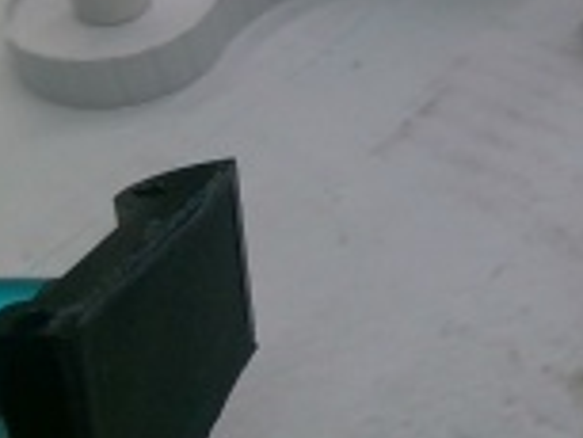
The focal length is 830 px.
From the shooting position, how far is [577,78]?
22.5 centimetres

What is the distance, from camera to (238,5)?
9.94 inches

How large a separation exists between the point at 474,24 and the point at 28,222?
0.439 feet

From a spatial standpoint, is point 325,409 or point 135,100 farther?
point 135,100

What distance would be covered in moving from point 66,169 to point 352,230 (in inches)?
2.96

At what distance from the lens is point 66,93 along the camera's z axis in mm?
238

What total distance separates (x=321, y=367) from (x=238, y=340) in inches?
2.83

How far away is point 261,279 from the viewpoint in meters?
0.192

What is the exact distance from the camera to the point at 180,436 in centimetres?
9.0

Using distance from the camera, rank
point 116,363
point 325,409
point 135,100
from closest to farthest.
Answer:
point 116,363 < point 325,409 < point 135,100

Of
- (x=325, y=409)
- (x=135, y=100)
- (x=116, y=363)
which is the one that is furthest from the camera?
(x=135, y=100)

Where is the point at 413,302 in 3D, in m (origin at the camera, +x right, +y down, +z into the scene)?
(0.027, 0.019, 0.182)

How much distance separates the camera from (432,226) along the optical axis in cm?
19.6

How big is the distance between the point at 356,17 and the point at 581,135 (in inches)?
3.25

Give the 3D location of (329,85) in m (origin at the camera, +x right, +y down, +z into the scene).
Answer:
(0.011, -0.037, 0.235)

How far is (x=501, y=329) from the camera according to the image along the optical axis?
0.174m

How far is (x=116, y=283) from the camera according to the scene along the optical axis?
0.260 ft

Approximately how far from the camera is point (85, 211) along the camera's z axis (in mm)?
214

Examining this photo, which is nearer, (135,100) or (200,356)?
(200,356)

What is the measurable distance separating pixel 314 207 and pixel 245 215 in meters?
0.016

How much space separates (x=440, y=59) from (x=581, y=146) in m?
0.052

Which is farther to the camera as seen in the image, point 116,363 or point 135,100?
point 135,100

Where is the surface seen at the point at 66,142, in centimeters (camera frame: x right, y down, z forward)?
(-5.5, -2.0, 23.1)
